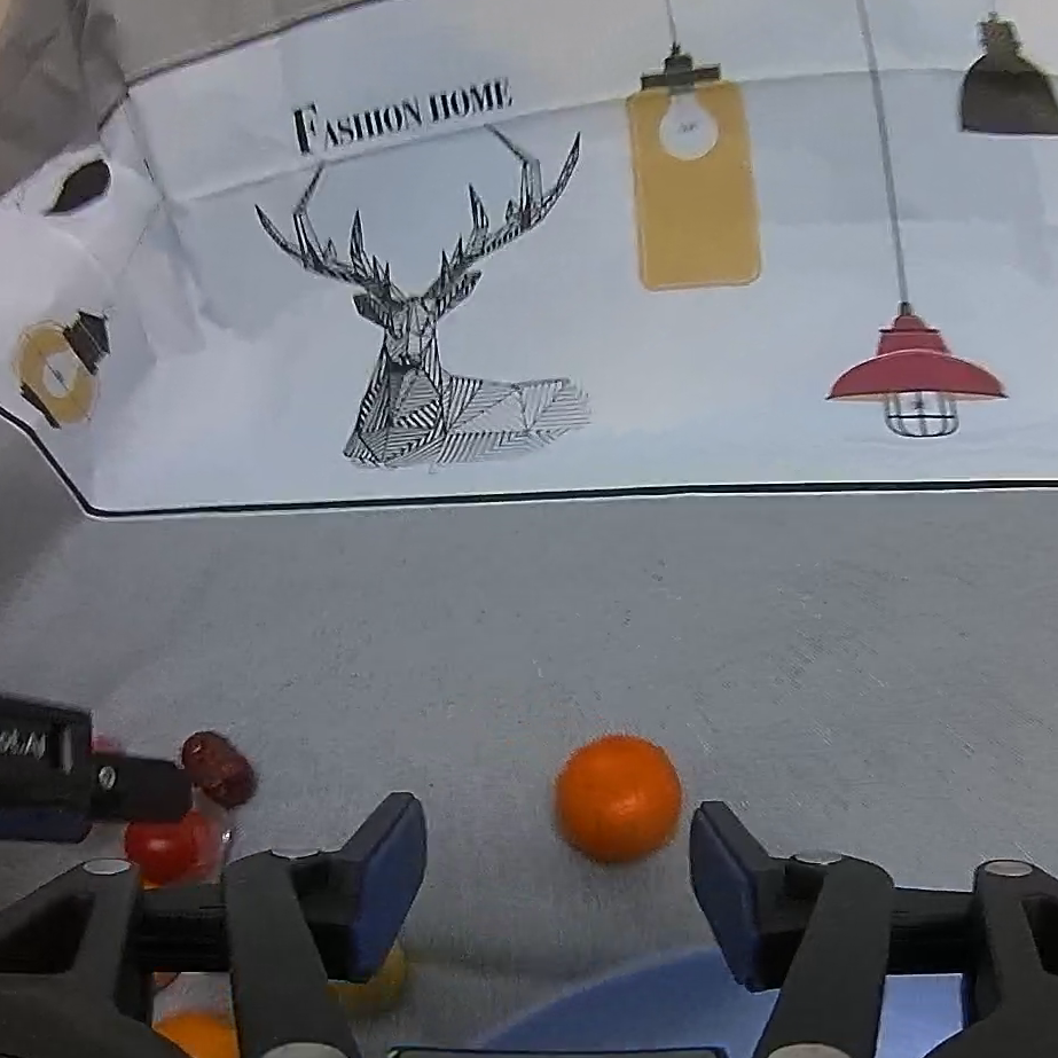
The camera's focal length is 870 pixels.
the lone orange - width (centimetres) ... 3.8
camera-to-lone orange distance (centimetres) ... 23.6
the blue plate/the tomato closer to camera ... blue plate
